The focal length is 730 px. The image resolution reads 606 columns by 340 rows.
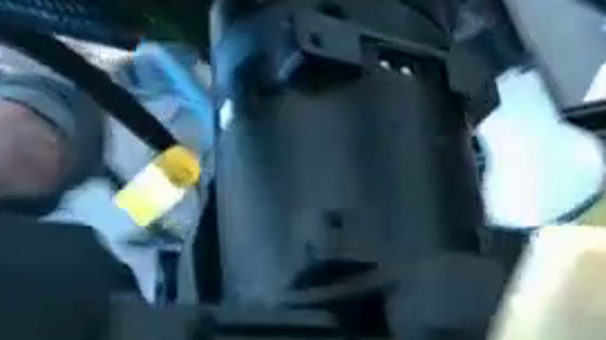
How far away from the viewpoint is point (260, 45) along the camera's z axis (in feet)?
0.486

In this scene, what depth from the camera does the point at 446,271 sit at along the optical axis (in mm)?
125

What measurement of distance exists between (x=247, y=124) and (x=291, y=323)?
4.6 centimetres

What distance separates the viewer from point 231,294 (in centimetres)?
13.4

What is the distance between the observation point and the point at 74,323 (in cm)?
9.3

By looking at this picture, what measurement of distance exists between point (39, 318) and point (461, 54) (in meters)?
0.098

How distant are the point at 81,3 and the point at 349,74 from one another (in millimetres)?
53

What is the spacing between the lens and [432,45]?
0.499 feet

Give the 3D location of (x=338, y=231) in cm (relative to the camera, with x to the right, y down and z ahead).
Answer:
(0.6, 1.0, 12.4)

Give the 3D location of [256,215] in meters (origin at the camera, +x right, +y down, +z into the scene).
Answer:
(-0.008, 0.008, 0.136)

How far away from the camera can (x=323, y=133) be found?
136 millimetres

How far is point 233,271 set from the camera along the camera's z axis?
0.136 metres

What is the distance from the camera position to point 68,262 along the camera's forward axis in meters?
0.096

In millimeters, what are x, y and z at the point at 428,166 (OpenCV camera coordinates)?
(23, -1, 135)

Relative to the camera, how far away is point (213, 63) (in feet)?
0.537

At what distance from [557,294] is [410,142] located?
44 mm

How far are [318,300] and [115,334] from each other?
31 mm
